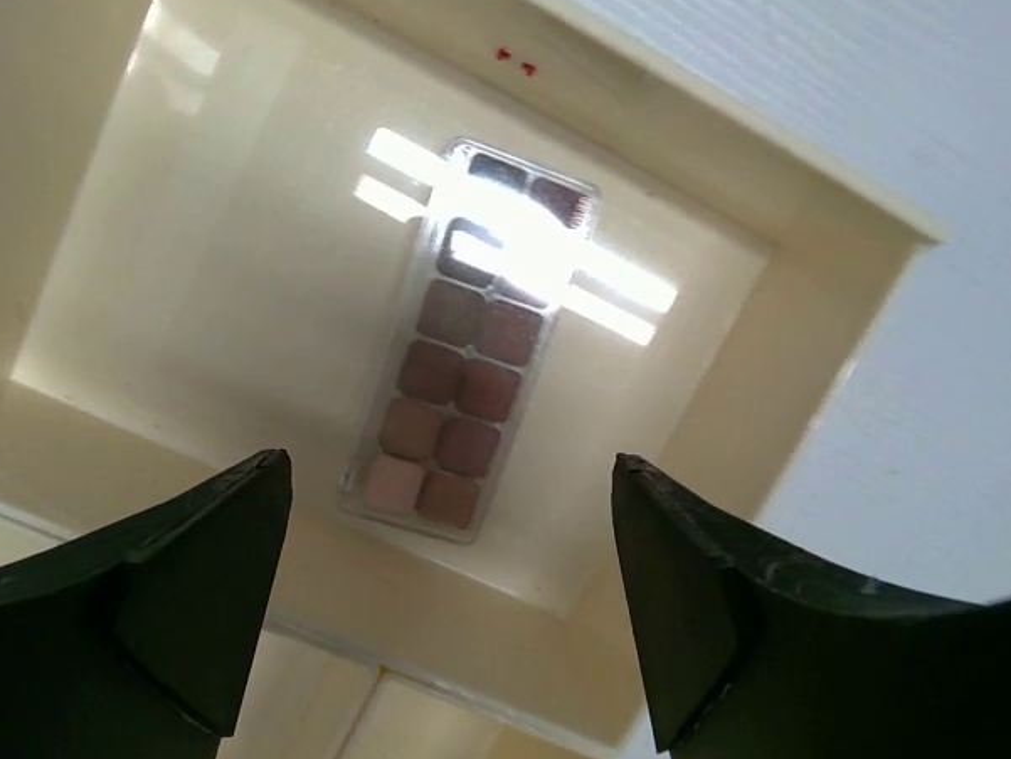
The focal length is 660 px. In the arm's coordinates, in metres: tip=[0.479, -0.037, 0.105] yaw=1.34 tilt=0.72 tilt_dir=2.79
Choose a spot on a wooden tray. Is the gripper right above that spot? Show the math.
Wooden tray: at (821, 335)
Where the gripper would land: (433, 401)
Error right in the image ≈ 0.107 m
Error up in the image ≈ 0.026 m
Image right, in the arm's axes = (cos(yaw), sin(yaw)) = (cos(1.34), sin(1.34)) = (0.229, 0.973)
Image up, in the arm's axes = (-sin(yaw), cos(yaw)) = (-0.973, 0.229)
Move = error right × image right + error up × image up = 0.107 × (0.229, 0.973) + 0.026 × (-0.973, 0.229) = (-0.001, 0.110) m
New position = tip + move = (0.479, -0.037) + (-0.001, 0.110) = (0.478, 0.073) m
Distance to move = √((-0.001)² + 0.110²) = 0.110 m
Lined up (within 0.02 m)? 0.110 ≥ 0.02, so no
